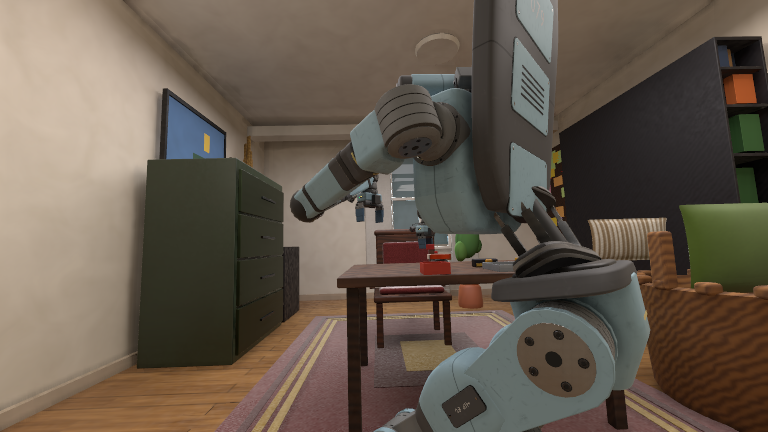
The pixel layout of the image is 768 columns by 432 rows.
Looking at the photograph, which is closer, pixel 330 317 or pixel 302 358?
pixel 302 358

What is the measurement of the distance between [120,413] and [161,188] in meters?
1.636

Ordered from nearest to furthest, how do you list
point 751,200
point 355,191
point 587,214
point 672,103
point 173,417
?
point 355,191 < point 173,417 < point 751,200 < point 672,103 < point 587,214

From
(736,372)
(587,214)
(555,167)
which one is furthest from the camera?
(555,167)

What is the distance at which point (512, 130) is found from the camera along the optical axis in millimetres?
619

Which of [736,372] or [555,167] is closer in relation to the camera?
[736,372]

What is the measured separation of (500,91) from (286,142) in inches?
221.10

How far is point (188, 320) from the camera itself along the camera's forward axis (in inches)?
95.55

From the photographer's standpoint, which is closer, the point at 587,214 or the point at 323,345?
the point at 323,345

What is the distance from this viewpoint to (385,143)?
559mm

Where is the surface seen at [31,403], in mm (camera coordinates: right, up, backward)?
(-2052, -1091, -1733)

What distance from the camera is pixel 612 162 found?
3.297 metres

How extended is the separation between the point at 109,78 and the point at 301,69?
181.3 cm

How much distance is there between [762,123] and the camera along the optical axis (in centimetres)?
229.0

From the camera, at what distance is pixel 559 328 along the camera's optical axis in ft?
1.495

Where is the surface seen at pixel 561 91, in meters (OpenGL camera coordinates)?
(2.543, 1.783, -4.267)

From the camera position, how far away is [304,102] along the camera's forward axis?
437.2cm

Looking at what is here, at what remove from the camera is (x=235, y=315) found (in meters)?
2.479

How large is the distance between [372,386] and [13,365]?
2.067 metres

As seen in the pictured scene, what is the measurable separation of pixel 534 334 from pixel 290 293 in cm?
396.0

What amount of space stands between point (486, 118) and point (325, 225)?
16.831 feet

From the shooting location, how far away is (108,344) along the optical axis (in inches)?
90.56

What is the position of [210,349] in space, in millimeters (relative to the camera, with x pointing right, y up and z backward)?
(-1403, -1079, -2408)
